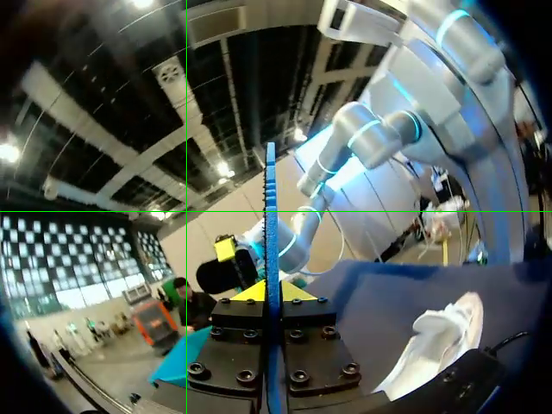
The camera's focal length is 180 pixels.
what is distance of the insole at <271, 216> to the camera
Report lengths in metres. About 0.10 m from the camera.
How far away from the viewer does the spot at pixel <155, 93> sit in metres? Roughly 3.27 m from the viewpoint.
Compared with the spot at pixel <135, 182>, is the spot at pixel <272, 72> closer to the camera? Yes
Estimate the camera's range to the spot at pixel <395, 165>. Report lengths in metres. About 2.36 m.
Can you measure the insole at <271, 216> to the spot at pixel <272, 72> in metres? About 5.67 m.
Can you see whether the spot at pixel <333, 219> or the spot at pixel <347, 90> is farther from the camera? It would be the spot at pixel <347, 90>.
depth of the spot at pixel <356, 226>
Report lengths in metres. Its depth is about 2.22 m.
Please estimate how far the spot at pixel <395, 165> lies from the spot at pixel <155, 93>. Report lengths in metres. That's roughly 5.64 m.
